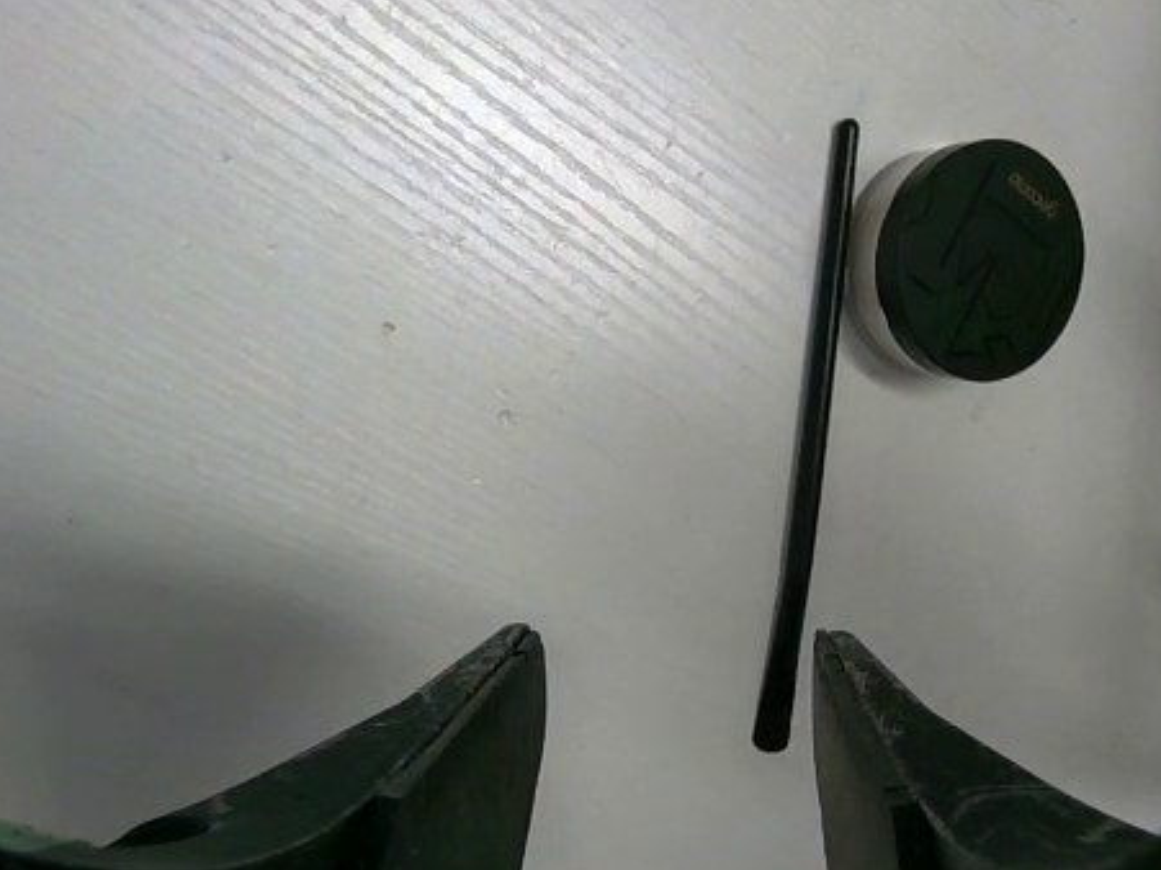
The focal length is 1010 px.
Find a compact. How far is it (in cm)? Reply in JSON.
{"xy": [969, 240], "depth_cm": 25.8}
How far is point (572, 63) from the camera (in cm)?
23.4
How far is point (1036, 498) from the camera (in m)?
0.321
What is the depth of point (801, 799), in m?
0.310
